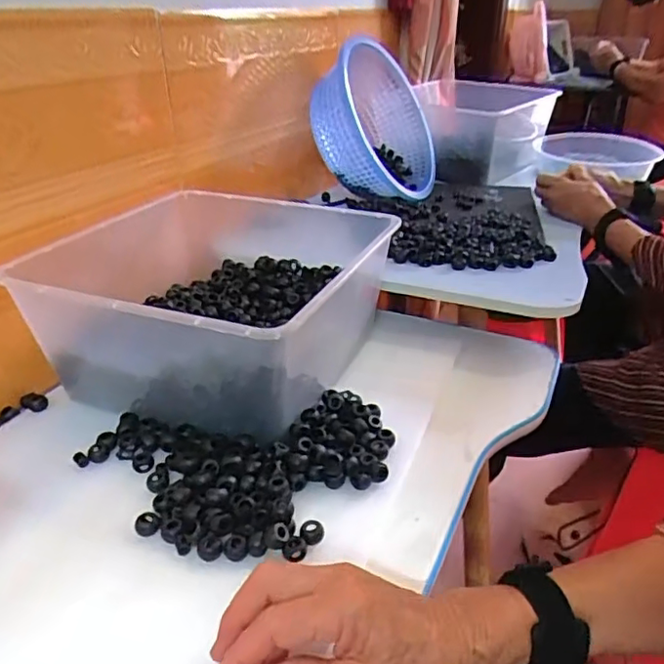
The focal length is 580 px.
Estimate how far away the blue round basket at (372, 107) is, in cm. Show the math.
Edges: (343, 43), (422, 200)
True span ≈ 33.0 cm
Span in the image = √((422 - 343)² + (200 - 43)²) = 176 px
Depth = focal length × true span / span in the image = 580 × 33.0 / 176 = 108.8 cm
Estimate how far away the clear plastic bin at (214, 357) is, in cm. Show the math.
Edges: (0, 278), (369, 330)
True span ≈ 41.4 cm
Span in the image = √((369 - 0)² + (330 - 278)²) = 373 px
Depth = focal length × true span / span in the image = 580 × 41.4 / 373 = 64.4 cm
